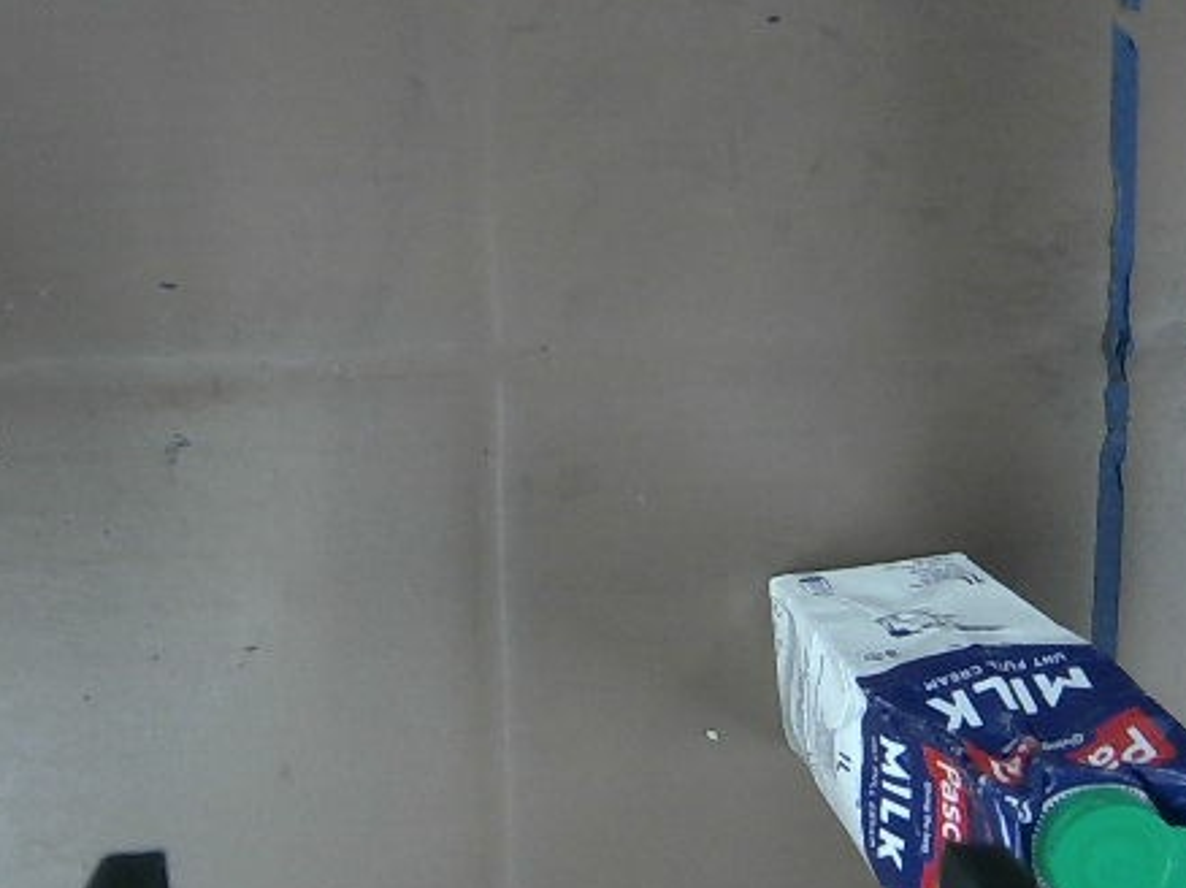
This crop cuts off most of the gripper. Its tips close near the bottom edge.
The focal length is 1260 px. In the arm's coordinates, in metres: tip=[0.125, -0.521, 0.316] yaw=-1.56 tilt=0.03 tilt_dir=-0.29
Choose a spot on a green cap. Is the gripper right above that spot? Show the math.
Green cap: at (1106, 856)
Where the gripper would land: (485, 519)
Gap right in the picture ~ 0.140 m
Gap up in the picture ~ -0.057 m
Picture right, in the arm's axes = (cos(yaw), sin(yaw)) = (cos(-1.56), sin(-1.56)) = (0.011, -1.000)
Picture up, in the arm's axes = (-sin(yaw), cos(yaw)) = (1.000, 0.011)
Move = gap right * picture right + gap up * picture up = 0.140 * (0.011, -1.000) + (-0.057) * (1.000, 0.011) = (-0.055, -0.141) m
New position = tip + move = (0.125, -0.521) + (-0.055, -0.141) = (0.070, -0.662) m
Distance to move = sqrt((-0.055)**2 + (-0.141)**2) = 0.151 m
Lined up (within 0.02 m)? 0.151 >= 0.02, so no
